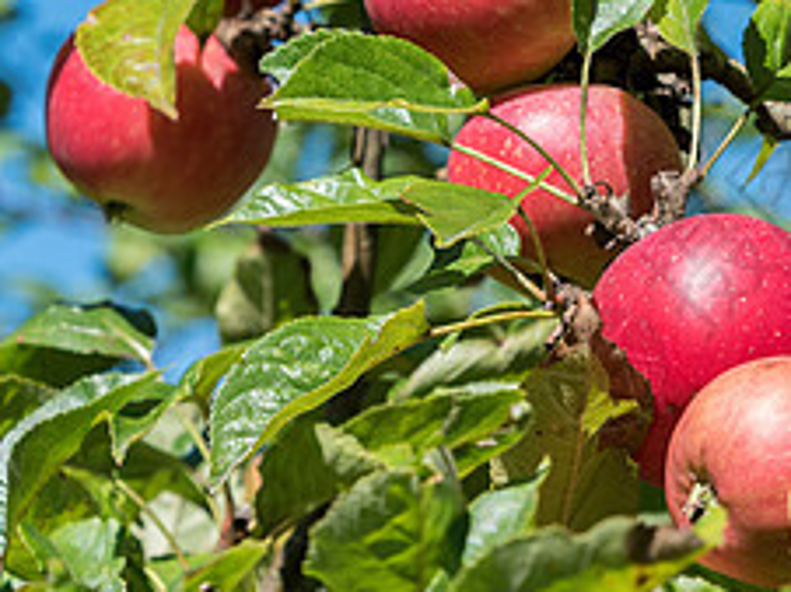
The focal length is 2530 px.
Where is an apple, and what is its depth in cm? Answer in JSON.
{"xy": [705, 310], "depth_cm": 82.6}
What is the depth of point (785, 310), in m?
0.850
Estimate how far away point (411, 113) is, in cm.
89.1
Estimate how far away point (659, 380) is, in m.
0.836
